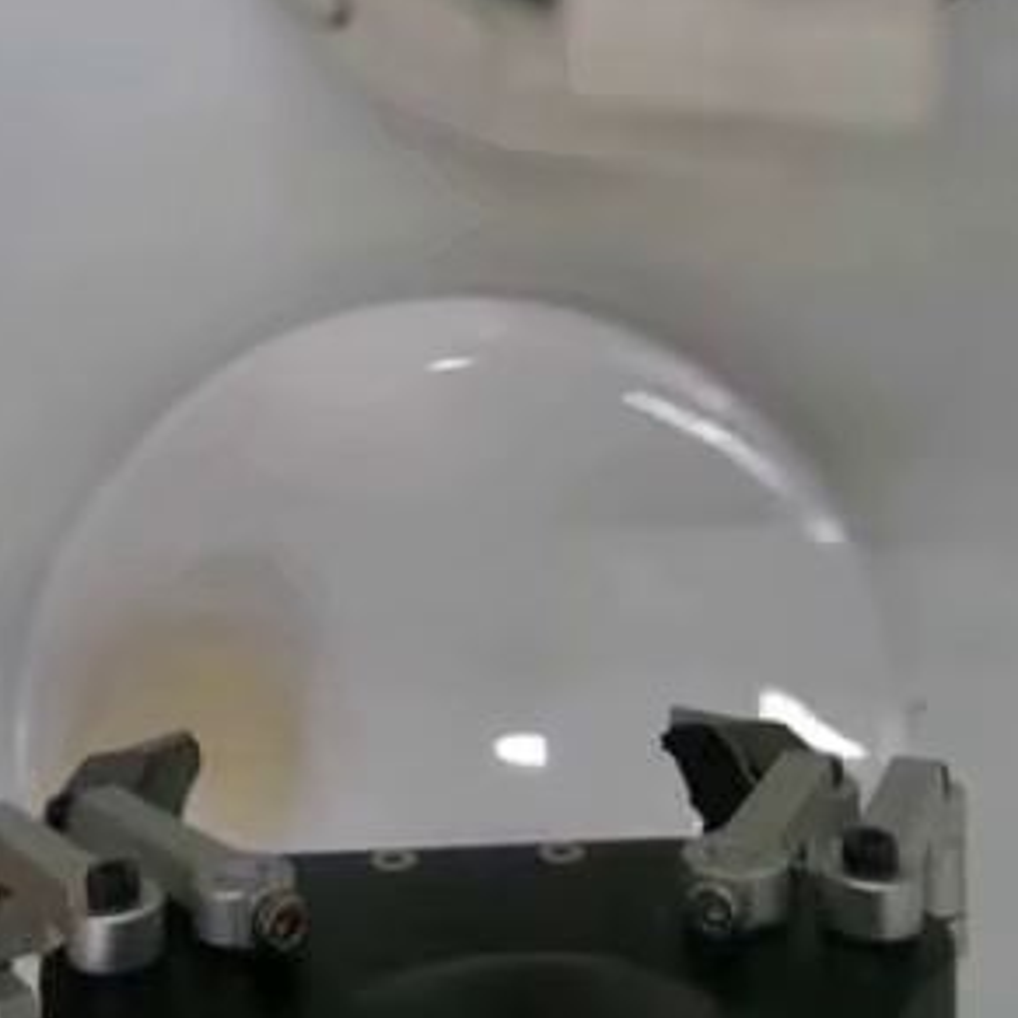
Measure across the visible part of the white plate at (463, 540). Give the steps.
Real size ≈ 29.2 cm
Edge pixels: (51, 586), (855, 557)
Size in pixels = √((855 - 51)² + (586 - 557)²) = 805 px
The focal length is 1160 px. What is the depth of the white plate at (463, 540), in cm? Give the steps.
Depth = focal length · real size / size in pixels = 1160 · 29.2 / 805 = 42.1 cm
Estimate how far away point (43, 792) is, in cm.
39.1
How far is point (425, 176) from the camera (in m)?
0.431
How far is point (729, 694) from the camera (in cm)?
43.0
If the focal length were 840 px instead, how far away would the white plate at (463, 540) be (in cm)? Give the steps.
Depth = focal length · real size / size in pixels = 840 · 29.2 / 805 = 30.5 cm
